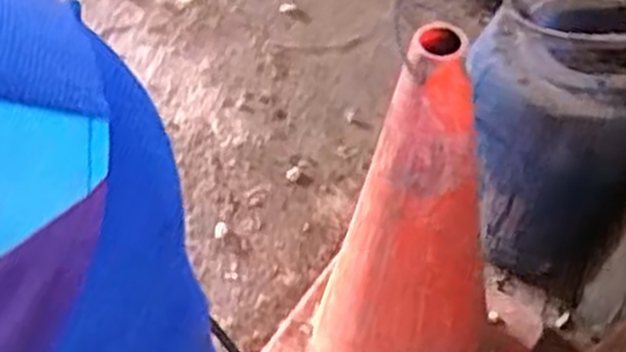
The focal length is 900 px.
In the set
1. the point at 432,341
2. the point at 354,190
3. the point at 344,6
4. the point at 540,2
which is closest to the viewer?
the point at 432,341

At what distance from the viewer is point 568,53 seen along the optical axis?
50.88 inches

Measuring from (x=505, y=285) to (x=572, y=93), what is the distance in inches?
14.82

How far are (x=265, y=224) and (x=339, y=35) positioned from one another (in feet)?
1.570

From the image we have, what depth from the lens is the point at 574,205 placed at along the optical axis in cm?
131.5

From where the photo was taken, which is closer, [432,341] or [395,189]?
[395,189]

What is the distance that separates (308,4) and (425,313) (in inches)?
36.13

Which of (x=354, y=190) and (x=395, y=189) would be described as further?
(x=354, y=190)

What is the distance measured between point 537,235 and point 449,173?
19.09 inches

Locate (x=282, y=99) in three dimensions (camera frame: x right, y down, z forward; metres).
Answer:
(-0.059, -0.146, 1.721)

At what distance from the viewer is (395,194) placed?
3.351 ft

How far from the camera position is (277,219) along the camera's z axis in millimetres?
1559

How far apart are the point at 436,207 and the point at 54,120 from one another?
84.0 cm

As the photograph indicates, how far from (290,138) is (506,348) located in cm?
56.9

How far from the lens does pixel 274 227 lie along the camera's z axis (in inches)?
61.13

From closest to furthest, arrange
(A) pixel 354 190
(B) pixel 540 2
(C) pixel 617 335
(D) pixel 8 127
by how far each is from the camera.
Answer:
1. (D) pixel 8 127
2. (C) pixel 617 335
3. (B) pixel 540 2
4. (A) pixel 354 190

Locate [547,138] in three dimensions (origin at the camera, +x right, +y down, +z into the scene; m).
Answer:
(0.327, -0.052, 1.283)

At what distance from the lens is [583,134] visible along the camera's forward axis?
4.118 ft

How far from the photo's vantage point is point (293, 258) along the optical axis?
1.526 metres

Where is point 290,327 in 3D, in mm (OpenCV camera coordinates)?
(-36, 242, 1429)

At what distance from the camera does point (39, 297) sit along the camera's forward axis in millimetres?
185

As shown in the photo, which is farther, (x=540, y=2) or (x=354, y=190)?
(x=354, y=190)

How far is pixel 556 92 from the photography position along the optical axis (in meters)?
1.256
